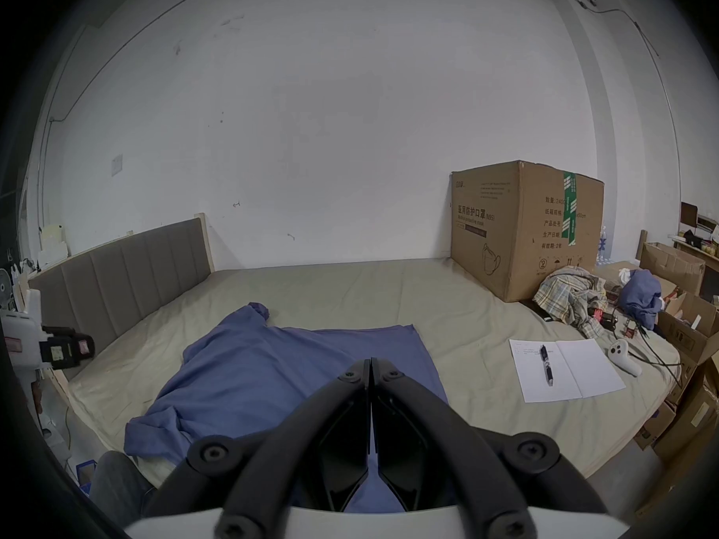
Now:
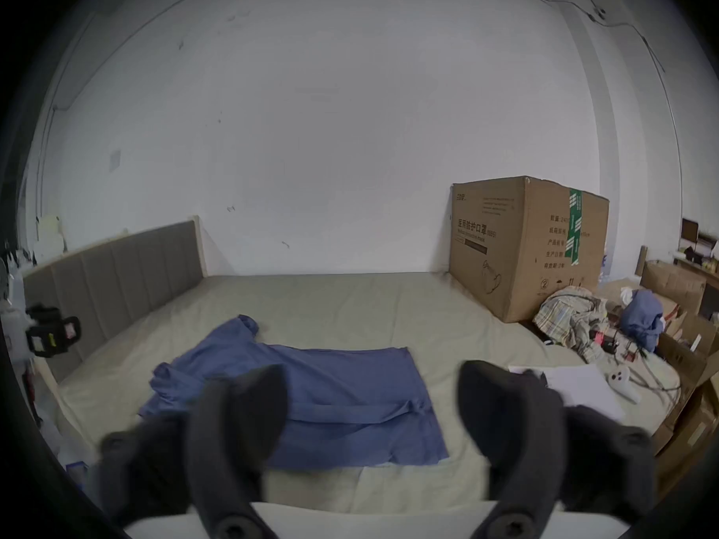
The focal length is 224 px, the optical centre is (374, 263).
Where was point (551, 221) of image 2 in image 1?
[546, 203]
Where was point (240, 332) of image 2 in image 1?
[252, 318]
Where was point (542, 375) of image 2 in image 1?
[542, 348]
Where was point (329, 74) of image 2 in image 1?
[327, 70]
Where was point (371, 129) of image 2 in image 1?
[370, 121]
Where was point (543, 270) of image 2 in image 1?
[541, 250]
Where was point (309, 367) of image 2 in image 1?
[320, 345]
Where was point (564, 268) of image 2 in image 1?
[562, 248]
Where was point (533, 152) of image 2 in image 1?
[529, 139]
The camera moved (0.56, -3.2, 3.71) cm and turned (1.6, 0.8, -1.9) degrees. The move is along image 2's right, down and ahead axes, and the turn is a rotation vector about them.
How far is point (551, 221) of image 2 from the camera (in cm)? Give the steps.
Match in image 1: (546, 203)
Lens distortion: too large to triangulate
Estimated depth ≈ 58.1 cm
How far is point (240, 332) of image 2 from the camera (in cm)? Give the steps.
Match in image 1: (252, 318)
Lens distortion: too large to triangulate
Estimated depth ≈ 57.4 cm
